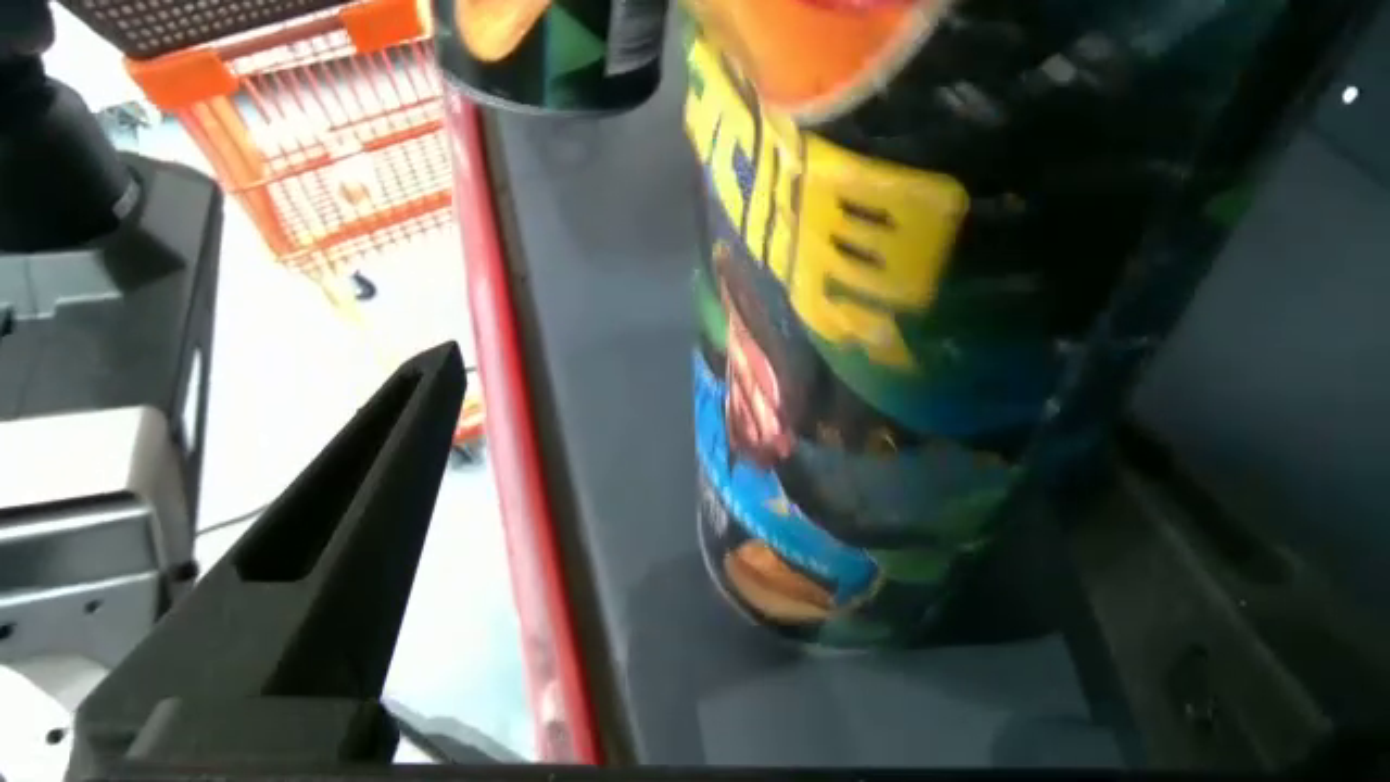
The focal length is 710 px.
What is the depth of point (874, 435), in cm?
9.3
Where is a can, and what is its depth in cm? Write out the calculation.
Location: (537, 55)
Edge pixels: (439, 57), (659, 57)
Size in the image = 659 - 439 = 220 px
True size ≈ 6.1 cm
Distance = focal length × true size / size in the image = 710 × 6.1 / 220 = 19.7 cm
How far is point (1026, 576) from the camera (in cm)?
17.9
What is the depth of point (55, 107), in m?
0.363
